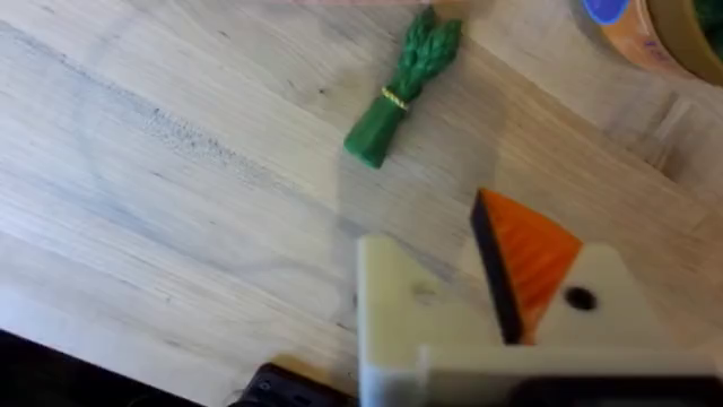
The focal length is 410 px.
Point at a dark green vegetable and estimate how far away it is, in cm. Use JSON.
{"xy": [402, 92], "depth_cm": 26.5}
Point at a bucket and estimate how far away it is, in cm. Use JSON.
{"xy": [667, 41], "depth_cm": 20.7}
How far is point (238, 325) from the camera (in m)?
0.317
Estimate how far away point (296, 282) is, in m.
0.308
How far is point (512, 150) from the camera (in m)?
0.285
